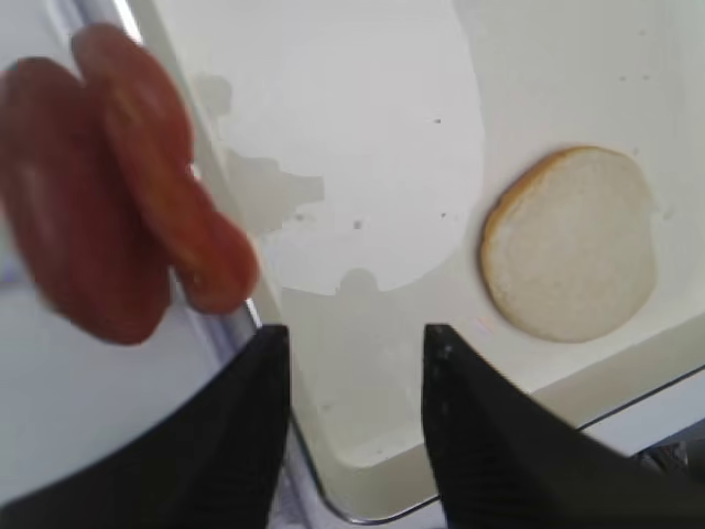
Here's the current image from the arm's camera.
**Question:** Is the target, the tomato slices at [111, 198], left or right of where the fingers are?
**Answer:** Left

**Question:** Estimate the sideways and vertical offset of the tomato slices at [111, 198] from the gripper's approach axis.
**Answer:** Left 6.6 centimetres; up 2.7 centimetres

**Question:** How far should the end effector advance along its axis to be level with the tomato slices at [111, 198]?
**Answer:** Approx. 3.9 centimetres

